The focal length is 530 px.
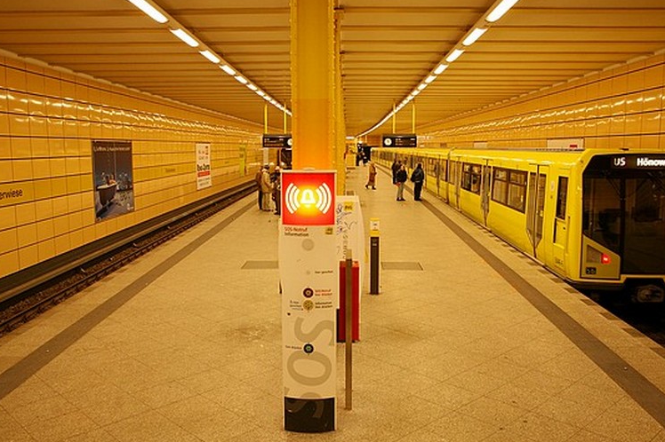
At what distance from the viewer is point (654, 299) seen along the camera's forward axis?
7.51m

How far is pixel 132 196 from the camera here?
14.6 meters

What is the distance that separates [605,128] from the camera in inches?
452

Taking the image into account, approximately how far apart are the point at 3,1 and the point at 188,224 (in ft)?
35.9

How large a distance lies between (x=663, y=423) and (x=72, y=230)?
1103 centimetres

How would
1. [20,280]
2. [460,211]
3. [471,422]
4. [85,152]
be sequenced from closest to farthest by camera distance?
[471,422] → [20,280] → [85,152] → [460,211]

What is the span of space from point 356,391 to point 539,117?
13.6 m

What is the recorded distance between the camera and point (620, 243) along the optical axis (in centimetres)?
757

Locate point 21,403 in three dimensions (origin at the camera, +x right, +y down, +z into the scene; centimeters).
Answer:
(-281, 165, 481)

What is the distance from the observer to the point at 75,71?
11.4 metres

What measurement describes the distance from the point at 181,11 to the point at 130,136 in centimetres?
833

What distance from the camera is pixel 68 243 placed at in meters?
11.2

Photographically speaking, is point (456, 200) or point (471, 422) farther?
point (456, 200)

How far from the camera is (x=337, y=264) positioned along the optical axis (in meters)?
4.23

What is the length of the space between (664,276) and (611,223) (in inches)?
42.8

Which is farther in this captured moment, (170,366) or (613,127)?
(613,127)

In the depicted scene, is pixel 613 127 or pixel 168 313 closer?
pixel 168 313

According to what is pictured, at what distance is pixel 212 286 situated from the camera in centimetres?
875

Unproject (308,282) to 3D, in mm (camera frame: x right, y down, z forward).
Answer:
(-186, 493, 4195)

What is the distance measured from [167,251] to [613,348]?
9.11 metres

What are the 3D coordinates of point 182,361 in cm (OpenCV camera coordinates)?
(-161, 152, 571)

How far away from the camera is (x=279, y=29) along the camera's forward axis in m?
8.05

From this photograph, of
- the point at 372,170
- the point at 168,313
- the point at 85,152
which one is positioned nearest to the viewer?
the point at 168,313
